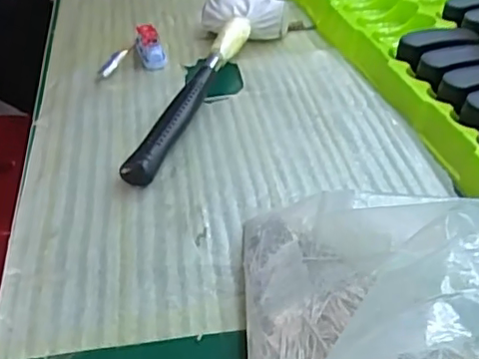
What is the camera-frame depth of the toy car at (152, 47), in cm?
52.8
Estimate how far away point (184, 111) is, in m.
0.448
